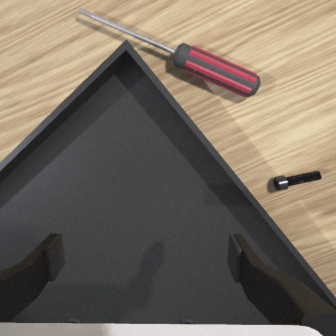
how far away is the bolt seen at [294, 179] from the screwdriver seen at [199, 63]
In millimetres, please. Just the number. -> 121
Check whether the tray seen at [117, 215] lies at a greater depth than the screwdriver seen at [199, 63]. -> yep
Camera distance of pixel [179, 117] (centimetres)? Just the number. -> 20.4
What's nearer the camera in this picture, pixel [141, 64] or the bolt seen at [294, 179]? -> pixel [141, 64]
